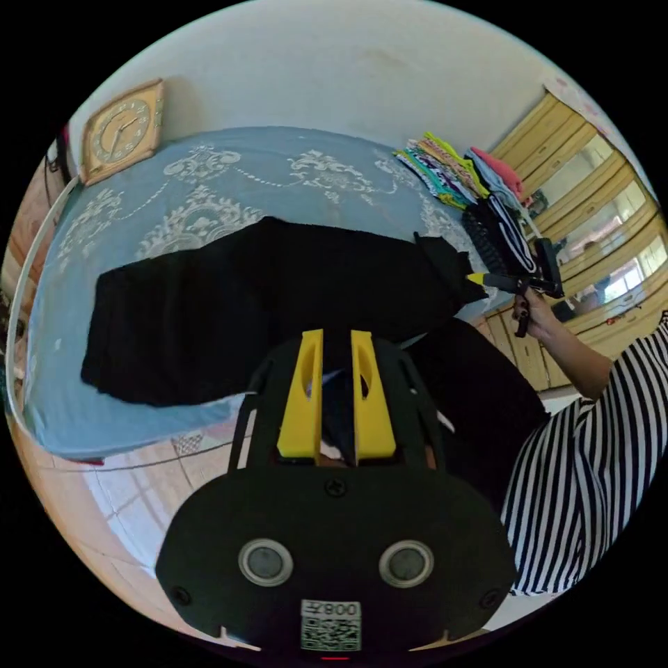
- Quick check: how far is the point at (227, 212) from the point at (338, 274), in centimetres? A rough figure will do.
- around 33 centimetres
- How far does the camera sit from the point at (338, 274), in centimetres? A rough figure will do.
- around 40 centimetres
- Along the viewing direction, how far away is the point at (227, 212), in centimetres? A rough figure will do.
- around 38 centimetres
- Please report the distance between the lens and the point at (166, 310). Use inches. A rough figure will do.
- around 10 inches
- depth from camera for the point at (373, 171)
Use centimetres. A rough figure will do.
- around 66 centimetres
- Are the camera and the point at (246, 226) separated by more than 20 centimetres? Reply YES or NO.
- YES
